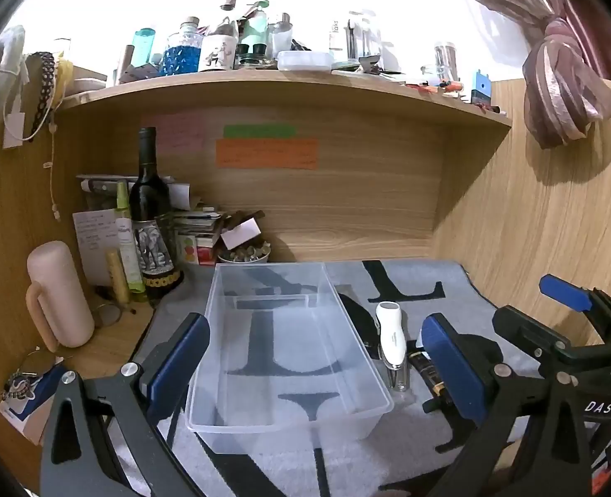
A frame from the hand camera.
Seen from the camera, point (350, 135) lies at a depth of 0.499 metres.
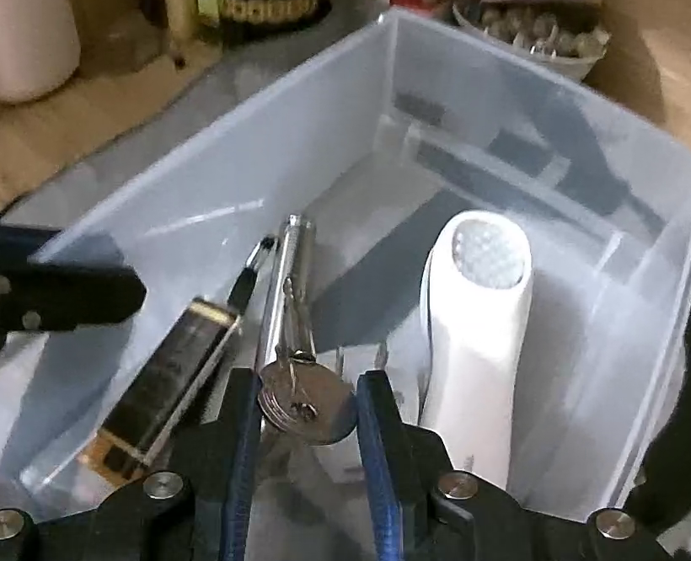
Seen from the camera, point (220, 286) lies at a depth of 0.211 metres.
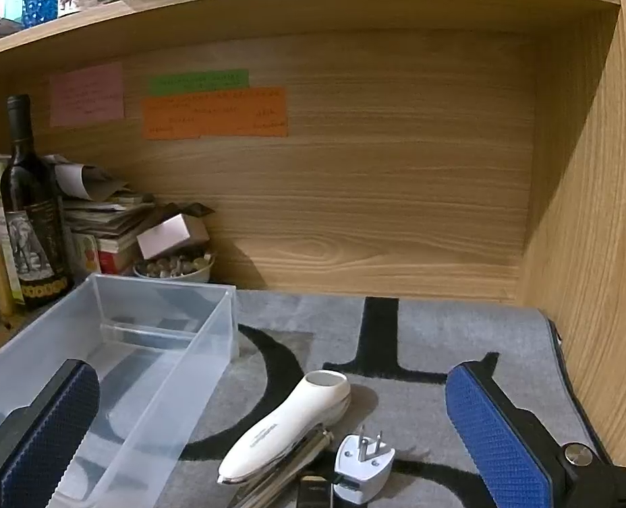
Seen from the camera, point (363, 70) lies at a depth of 0.471 metres.
